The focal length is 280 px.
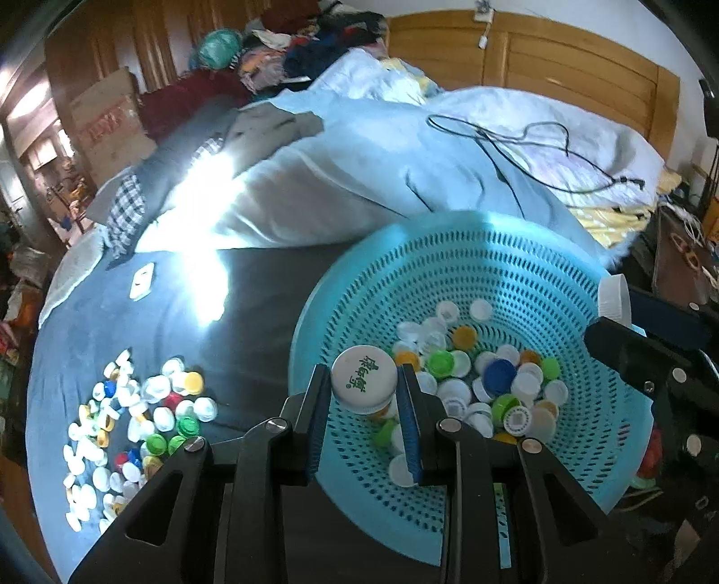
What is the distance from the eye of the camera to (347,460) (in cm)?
18.0

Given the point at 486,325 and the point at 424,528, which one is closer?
the point at 424,528

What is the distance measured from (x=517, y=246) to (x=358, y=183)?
0.28 meters

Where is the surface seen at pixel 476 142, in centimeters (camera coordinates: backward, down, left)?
(-43.2, -31.2, -22.5)

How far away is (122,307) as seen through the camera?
0.44 m

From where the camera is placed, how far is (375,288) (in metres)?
0.30

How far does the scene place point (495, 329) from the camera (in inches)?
12.73

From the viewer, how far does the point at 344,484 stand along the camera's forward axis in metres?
0.16

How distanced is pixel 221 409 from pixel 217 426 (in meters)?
0.02

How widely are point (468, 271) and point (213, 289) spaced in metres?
0.41

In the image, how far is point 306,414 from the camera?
8.2cm

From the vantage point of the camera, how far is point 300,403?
0.09 meters

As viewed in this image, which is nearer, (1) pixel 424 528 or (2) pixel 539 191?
(1) pixel 424 528

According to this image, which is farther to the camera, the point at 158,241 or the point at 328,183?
the point at 158,241

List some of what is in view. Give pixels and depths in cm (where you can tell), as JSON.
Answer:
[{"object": "turquoise basket", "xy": [530, 270], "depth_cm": 30.1}, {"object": "thin black cable", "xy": [539, 148]}, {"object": "unsorted caps", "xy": [135, 417], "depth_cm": 26.7}, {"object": "dark blue bedcover", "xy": [111, 323]}, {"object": "pale rumpled quilt", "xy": [382, 180], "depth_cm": 41.7}]

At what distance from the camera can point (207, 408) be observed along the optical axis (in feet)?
0.93

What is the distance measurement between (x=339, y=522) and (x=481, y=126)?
2.531 feet

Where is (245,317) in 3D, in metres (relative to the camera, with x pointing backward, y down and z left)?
(-0.388, 0.020, 0.172)
